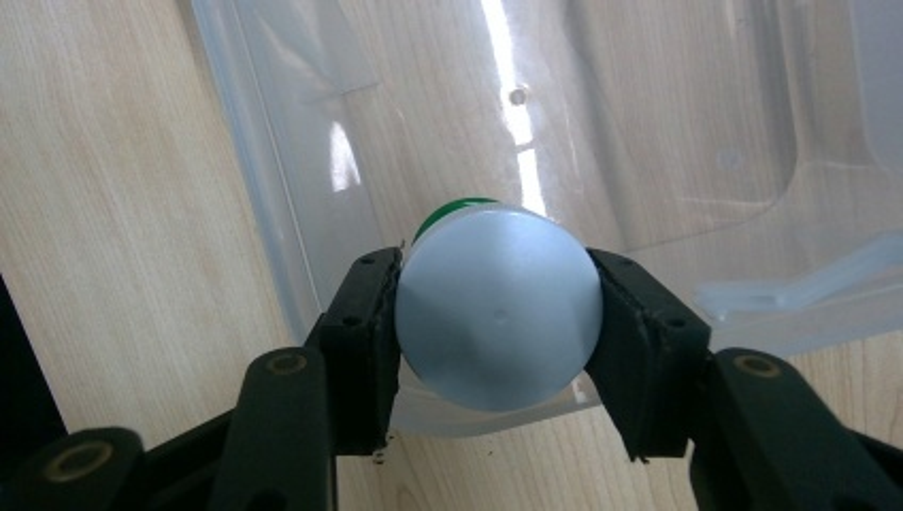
how wide is the white round container, more than 27 millimetres? True or false? true
Could you estimate how far the white round container is from the camera? A rough figure will do. Around 86 millimetres.
